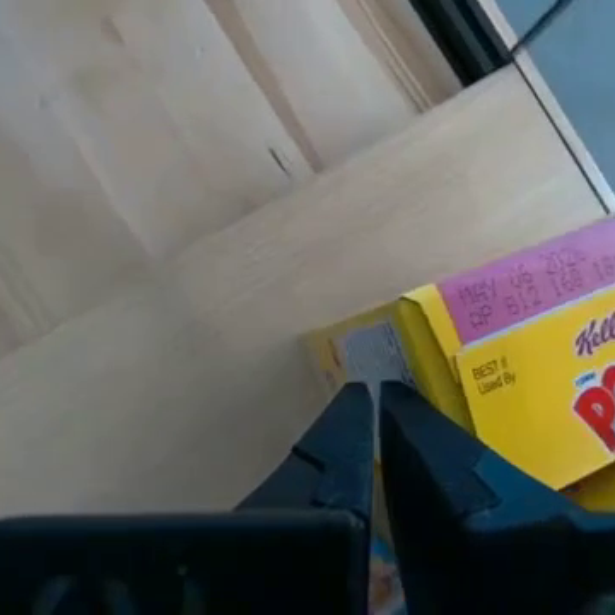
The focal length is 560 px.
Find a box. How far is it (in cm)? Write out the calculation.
Position in the image: (576, 347)
Endpoints: (502, 258), (589, 473)
Apparent span = √((589 - 502)² + (473 - 258)²) = 232 px
Real span ≈ 4.0 cm
Depth = focal length × real span / apparent span = 560 × 4.0 / 232 = 9.7 cm
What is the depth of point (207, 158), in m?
0.255
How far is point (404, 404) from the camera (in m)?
0.093
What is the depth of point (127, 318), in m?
0.199
